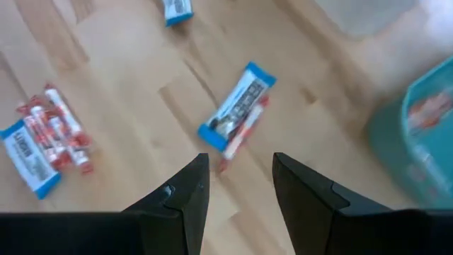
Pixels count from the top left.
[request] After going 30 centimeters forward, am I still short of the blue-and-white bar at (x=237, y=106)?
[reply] No
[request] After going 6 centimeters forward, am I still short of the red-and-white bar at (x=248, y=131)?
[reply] Yes
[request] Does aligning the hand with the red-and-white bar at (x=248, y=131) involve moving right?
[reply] Yes
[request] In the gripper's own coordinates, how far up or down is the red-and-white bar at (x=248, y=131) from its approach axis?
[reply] Down by 3.1 centimeters
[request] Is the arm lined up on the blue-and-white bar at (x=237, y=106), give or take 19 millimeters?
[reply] Yes
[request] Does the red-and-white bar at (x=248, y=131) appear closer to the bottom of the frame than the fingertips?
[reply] No
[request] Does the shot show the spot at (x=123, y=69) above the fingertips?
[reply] Yes
